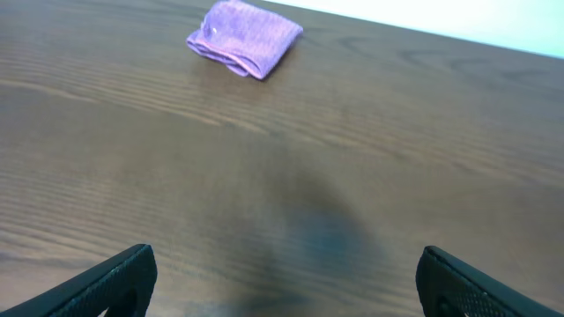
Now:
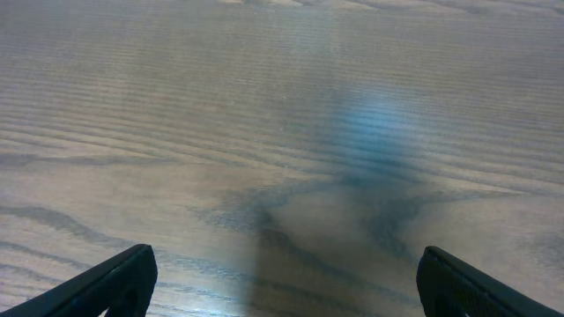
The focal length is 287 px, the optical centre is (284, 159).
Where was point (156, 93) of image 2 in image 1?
[136, 201]
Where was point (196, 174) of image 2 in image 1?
[162, 284]
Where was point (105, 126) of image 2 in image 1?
[84, 228]
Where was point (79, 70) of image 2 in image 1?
[67, 169]
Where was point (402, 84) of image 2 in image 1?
[341, 214]
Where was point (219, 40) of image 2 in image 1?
[198, 157]
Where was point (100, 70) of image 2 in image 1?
[88, 173]
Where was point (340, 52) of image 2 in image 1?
[296, 180]
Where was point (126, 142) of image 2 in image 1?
[102, 246]
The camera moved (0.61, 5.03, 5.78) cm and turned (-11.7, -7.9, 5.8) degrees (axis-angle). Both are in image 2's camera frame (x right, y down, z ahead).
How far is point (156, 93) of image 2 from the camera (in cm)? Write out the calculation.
In image 1: (136, 201)
Lens distortion: small
Without the rotation = (136, 201) rotated by (11.7, 7.9, -5.8) degrees = (186, 153)
Disparity in y = 153 - 93 = 60 px
Pixels from centre = 153 - 159 = -6 px
Depth = (focal length * move down - pixels from centre * move ahead) / disparity = (287 * 5.03 - (-6) * 5.78) / 60 = (1443.61 - (-34.68)) / 60 = 1478.29 / 60 = 24.6 cm
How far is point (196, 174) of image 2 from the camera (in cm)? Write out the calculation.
In image 1: (162, 284)
Lens distortion: small
Without the rotation = (162, 284) rotated by (11.7, 7.9, -5.8) degrees = (221, 224)
Disparity in y = 224 - 174 = 50 px
Pixels from centre = 224 - 159 = 65 px
Depth = (focal length * move down - pixels from centre * move ahead) / disparity = (287 * 5.03 - 65 * 5.78) / 50 = (1443.61 - 375.7) / 50 = 1067.91 / 50 = 21.4 cm
